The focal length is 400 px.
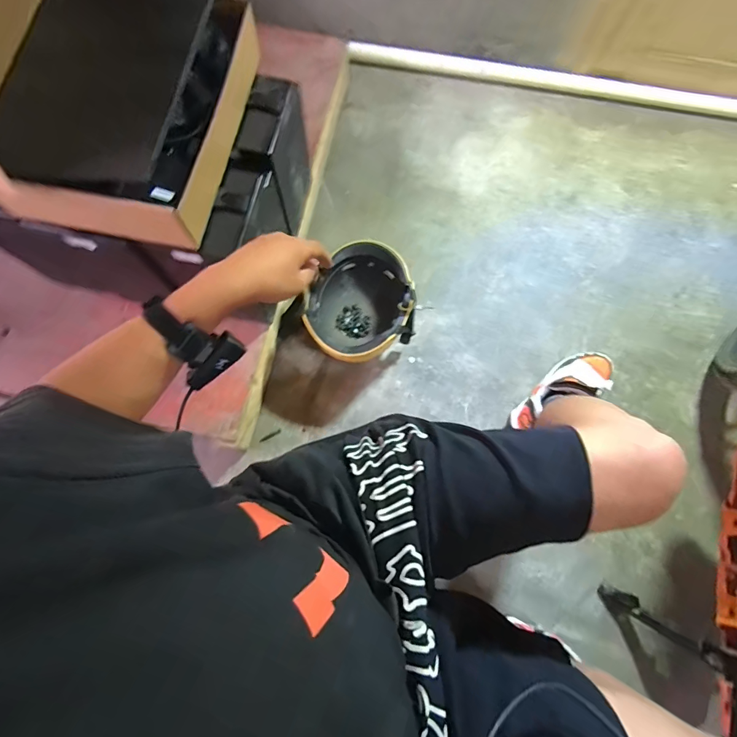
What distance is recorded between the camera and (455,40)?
1111 mm

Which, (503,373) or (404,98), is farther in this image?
(404,98)

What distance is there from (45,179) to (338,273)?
0.53 m

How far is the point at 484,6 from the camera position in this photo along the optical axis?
1044 millimetres

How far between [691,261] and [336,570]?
120.7 cm

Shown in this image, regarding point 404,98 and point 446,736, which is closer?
point 446,736

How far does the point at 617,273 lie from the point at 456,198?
43.5 centimetres

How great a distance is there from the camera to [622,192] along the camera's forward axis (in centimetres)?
103.5

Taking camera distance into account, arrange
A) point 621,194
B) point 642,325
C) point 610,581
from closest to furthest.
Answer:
point 610,581 < point 642,325 < point 621,194

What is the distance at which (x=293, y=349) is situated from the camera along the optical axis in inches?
35.15

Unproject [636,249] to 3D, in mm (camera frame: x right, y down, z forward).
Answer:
(662, -295, 986)

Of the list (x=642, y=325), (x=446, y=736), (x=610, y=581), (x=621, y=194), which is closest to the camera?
(x=446, y=736)

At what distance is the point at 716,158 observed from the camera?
42.99 inches

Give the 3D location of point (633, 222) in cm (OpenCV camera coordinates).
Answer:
(66.7, -36.7, 100.5)

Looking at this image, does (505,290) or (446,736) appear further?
(505,290)

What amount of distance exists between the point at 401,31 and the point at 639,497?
1283mm

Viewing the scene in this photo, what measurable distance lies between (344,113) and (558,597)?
1249mm

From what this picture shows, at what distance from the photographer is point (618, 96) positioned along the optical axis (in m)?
1.15

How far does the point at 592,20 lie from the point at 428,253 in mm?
738

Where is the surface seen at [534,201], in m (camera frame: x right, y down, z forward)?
(0.426, -0.429, 1.023)

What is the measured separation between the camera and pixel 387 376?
0.88 meters

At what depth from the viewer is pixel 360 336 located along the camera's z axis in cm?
88.3

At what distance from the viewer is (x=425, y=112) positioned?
1.10 m
